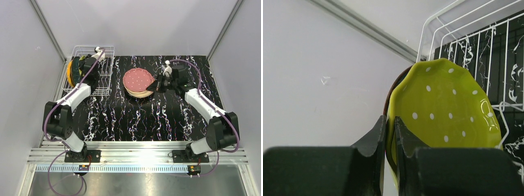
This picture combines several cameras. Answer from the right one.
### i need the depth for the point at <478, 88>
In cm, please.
23.2

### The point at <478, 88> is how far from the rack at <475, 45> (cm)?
22.4

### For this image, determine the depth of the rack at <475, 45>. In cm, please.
40.1

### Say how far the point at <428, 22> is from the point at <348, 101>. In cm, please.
29.5

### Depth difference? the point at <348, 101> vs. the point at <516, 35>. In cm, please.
9.4

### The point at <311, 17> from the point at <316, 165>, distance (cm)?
45.1

